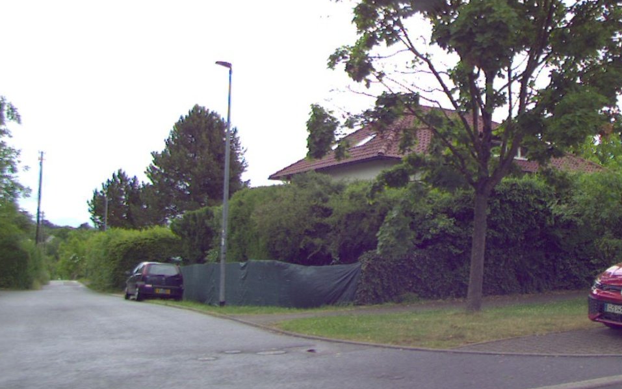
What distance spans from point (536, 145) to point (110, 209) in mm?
50619

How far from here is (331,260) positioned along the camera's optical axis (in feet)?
59.2

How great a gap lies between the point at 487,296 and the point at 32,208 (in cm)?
4835

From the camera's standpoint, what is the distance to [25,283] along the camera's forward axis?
38361mm

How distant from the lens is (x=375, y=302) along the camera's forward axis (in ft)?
47.1

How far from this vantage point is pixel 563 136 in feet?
26.4

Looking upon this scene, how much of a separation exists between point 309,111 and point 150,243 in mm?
25657

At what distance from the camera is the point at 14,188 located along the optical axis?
1638 inches

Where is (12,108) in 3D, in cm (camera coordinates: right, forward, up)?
(-709, 1638, 197)

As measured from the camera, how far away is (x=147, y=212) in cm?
5451

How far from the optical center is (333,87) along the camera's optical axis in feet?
33.2

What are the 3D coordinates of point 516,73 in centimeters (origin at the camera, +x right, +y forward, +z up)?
(346, 1053, 196)

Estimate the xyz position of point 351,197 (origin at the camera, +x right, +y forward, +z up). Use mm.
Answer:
(1011, 15688, -74)

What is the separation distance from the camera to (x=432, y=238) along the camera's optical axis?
15730 mm

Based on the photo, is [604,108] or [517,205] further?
[517,205]

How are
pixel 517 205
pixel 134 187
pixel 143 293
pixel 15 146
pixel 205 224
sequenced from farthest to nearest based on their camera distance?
pixel 134 187 → pixel 15 146 → pixel 205 224 → pixel 143 293 → pixel 517 205

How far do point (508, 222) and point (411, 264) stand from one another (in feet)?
9.16

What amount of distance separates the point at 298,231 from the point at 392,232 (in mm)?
6712

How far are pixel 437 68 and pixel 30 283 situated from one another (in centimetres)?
3489

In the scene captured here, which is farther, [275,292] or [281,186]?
[281,186]

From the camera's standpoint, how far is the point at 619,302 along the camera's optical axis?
25.5 ft

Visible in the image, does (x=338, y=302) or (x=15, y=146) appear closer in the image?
(x=338, y=302)

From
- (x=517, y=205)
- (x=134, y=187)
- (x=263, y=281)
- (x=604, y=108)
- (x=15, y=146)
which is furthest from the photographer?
(x=134, y=187)
